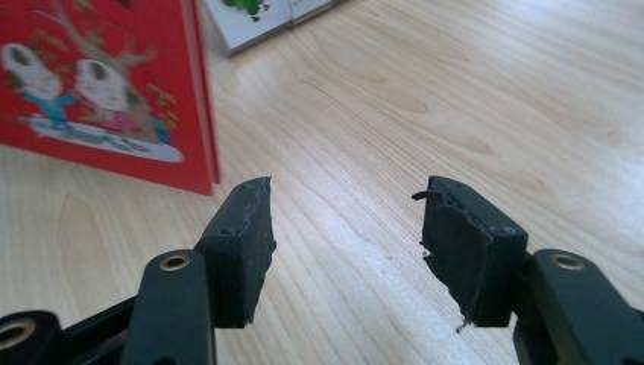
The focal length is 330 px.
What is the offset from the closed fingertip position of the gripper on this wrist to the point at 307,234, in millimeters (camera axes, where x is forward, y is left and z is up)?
(66, 16, -20)

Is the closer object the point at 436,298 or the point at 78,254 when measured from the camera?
the point at 436,298

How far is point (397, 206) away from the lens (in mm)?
183

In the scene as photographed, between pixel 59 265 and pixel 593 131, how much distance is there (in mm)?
321

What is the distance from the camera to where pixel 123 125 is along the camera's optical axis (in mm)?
176

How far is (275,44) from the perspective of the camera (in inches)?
11.38

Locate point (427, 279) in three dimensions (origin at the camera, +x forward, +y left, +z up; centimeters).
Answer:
(15.8, -5.1, -4.6)

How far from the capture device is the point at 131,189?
21.0 cm

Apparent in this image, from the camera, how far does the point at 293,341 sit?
14.8 cm

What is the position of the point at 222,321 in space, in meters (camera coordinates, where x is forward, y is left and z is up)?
(0.072, 0.021, -0.030)

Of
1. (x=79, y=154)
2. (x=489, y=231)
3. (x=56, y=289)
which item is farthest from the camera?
(x=79, y=154)

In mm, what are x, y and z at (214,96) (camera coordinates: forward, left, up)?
(255, 82, 67)

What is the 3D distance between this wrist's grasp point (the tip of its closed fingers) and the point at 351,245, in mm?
65

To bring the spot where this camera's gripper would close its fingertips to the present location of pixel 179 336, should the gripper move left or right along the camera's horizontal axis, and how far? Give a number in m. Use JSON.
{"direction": "left", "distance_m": 0.030}

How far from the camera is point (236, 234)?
0.070 metres

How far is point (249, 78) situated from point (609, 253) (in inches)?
9.92

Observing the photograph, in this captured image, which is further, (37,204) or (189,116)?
(37,204)

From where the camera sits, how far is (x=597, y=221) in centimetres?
16.5

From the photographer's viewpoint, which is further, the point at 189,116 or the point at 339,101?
the point at 339,101

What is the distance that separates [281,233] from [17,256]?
15.5 cm

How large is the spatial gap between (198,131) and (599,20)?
0.318 m

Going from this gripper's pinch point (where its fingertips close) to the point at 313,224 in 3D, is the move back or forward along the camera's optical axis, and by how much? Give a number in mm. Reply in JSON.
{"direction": "forward", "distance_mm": 69}

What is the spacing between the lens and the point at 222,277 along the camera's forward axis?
0.070 meters

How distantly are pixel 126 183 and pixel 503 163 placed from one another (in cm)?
23.5

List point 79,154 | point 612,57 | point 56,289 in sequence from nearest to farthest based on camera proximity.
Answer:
point 56,289 → point 79,154 → point 612,57

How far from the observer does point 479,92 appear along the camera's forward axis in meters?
0.229

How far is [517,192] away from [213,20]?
253 millimetres
